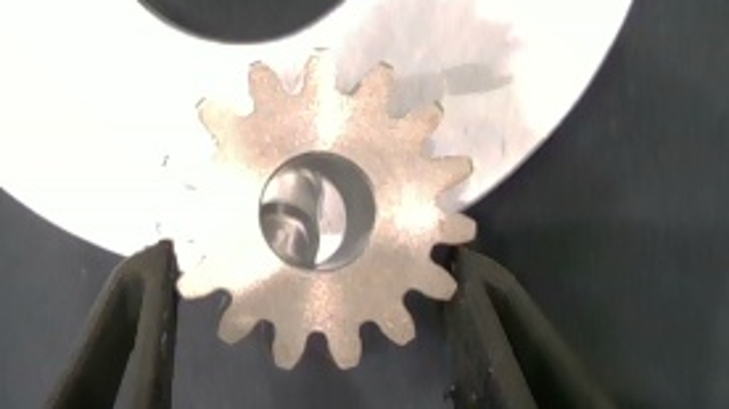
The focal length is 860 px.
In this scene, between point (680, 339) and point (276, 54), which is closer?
point (276, 54)

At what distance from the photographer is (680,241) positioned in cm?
18.0

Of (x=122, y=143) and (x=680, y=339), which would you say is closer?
(x=122, y=143)

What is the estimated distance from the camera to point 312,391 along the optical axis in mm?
182

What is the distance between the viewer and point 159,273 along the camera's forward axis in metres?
0.11

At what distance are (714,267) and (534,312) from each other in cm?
8.9

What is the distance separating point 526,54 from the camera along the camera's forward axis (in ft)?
0.52

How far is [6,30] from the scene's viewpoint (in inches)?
5.83

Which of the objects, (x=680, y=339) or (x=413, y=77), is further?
(x=680, y=339)

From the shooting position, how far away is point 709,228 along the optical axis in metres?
0.18

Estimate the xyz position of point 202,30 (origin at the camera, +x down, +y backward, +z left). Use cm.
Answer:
(-3.1, -15.6, 3.0)

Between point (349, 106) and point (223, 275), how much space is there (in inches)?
1.07

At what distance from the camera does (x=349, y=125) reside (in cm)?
11.0

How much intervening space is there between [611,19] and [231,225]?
83 mm

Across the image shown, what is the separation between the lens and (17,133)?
0.15 metres

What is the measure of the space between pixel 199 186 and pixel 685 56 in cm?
10.1

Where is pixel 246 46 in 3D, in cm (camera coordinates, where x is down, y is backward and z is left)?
(-2.8, -15.5, 2.1)

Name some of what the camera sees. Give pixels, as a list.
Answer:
- larger gear (331, 209)
